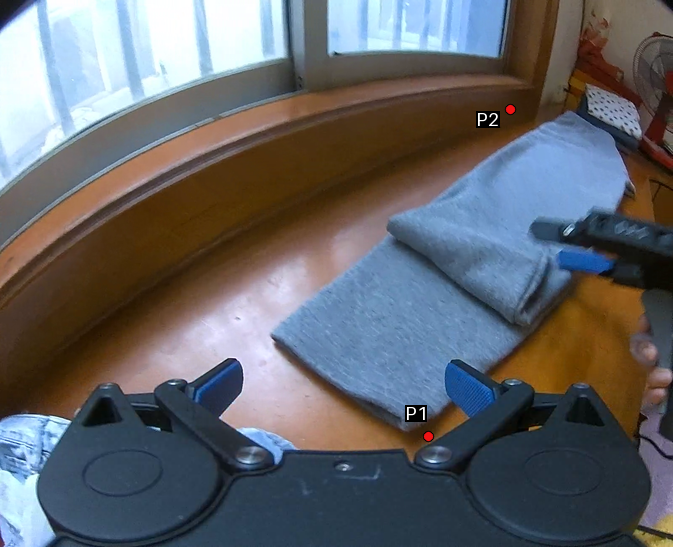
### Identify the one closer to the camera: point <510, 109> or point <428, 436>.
point <428, 436>

